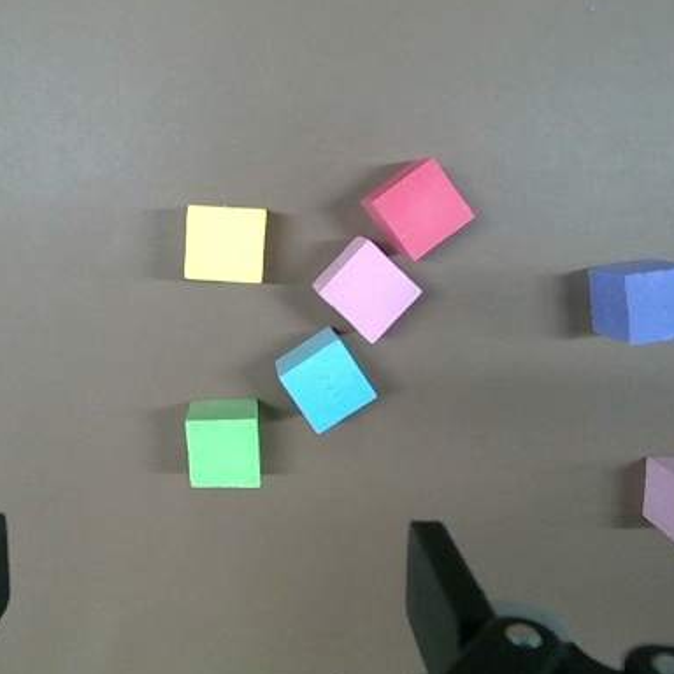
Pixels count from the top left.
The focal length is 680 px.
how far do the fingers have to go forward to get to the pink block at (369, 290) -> Approximately 389 mm.
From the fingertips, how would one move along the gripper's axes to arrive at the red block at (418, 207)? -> Right 142 mm, then up 101 mm, then forward 386 mm.
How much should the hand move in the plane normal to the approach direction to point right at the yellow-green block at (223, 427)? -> Left 13 mm, then down 79 mm.
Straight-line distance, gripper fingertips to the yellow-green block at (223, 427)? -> Approximately 402 mm.
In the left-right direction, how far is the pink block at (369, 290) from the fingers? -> Right 105 mm.
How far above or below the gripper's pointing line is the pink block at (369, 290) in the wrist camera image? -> Up 35 mm.
